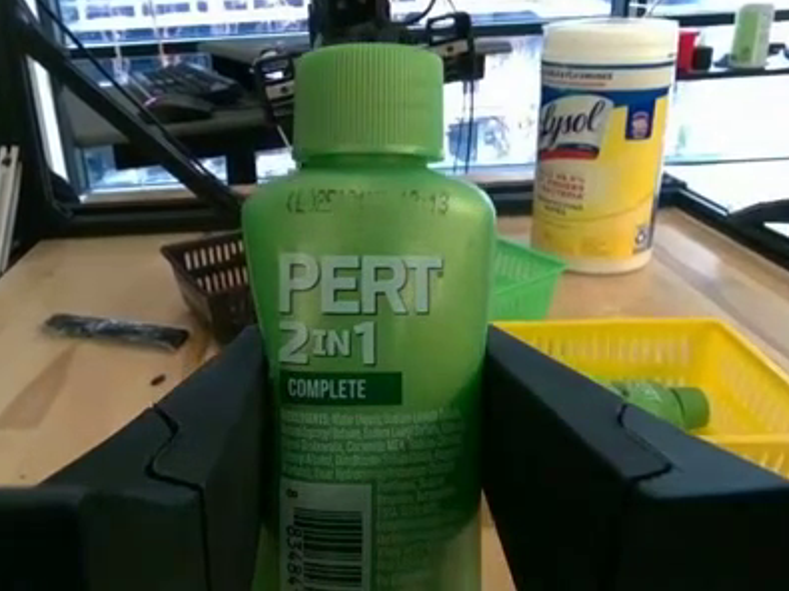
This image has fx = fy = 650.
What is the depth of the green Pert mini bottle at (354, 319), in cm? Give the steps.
Real span ≈ 3.1 cm
Endpoints: (260, 319), (486, 319)
Span in the image = 486 - 260 = 226 px
Distance = focal length * real span / span in the image = 650 * 3.1 / 226 = 8.9 cm
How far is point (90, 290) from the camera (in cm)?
59.1
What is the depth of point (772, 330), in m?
0.467
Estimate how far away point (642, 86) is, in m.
0.508
